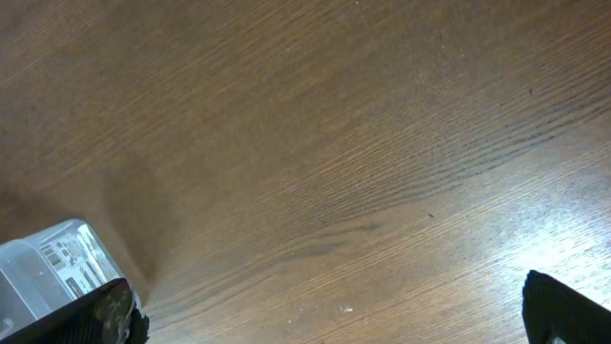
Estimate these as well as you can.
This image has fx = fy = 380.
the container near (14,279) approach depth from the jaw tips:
13.2cm
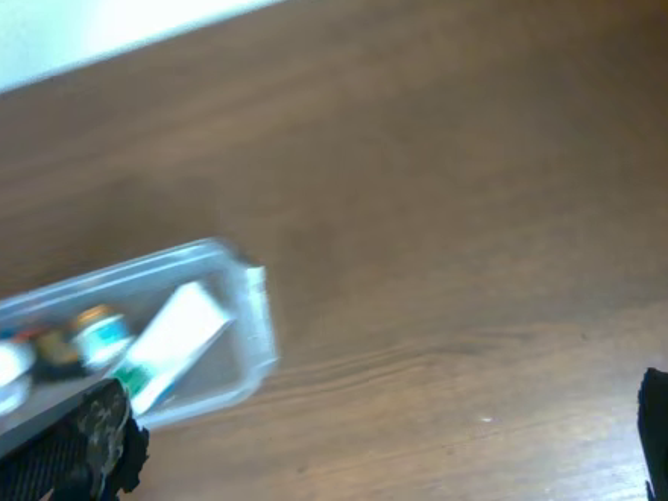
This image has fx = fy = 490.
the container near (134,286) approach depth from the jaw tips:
33.5cm
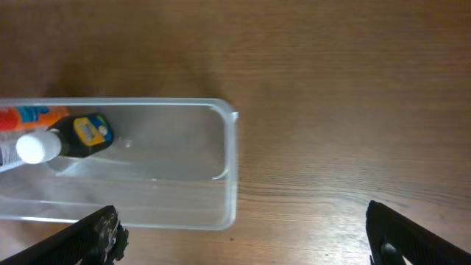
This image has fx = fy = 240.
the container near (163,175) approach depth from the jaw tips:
21.6cm
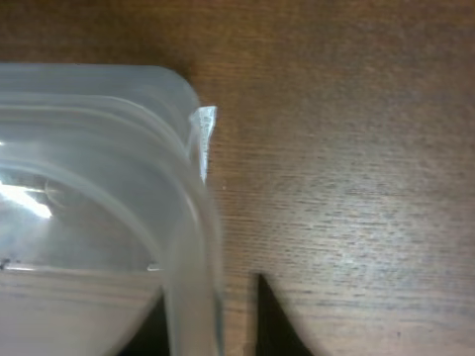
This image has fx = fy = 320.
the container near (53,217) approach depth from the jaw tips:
7.3cm
